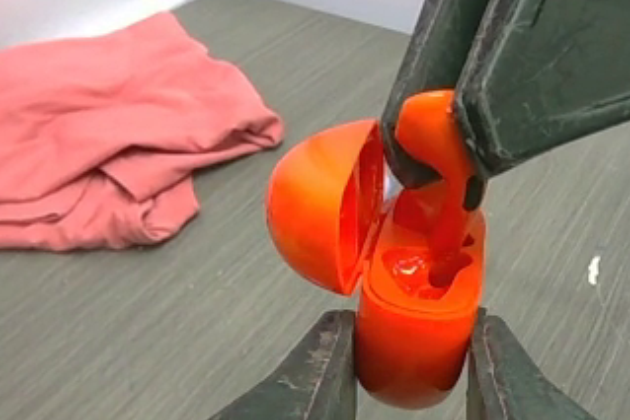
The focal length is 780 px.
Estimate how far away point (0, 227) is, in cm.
53.2
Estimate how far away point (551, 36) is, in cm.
12.3
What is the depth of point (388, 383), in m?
0.132
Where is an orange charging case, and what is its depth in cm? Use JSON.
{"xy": [411, 253], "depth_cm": 13.3}
